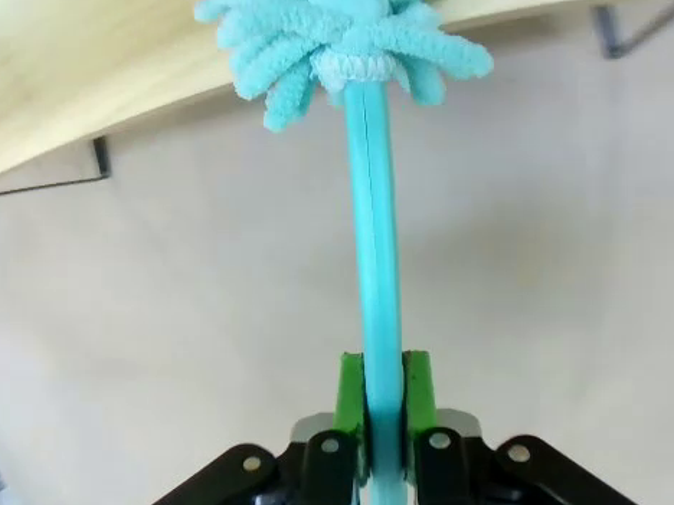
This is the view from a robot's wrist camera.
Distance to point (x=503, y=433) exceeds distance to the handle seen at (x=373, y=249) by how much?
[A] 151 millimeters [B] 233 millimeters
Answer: [B] 233 millimeters
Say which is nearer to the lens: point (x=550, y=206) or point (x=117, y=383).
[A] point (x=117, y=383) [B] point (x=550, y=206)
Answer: [B] point (x=550, y=206)
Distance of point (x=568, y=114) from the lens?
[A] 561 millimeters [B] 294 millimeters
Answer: [B] 294 millimeters
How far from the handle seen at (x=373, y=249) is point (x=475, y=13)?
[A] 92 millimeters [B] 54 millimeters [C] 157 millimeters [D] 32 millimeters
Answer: [A] 92 millimeters
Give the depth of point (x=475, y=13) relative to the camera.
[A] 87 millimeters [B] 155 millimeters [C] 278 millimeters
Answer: [B] 155 millimeters
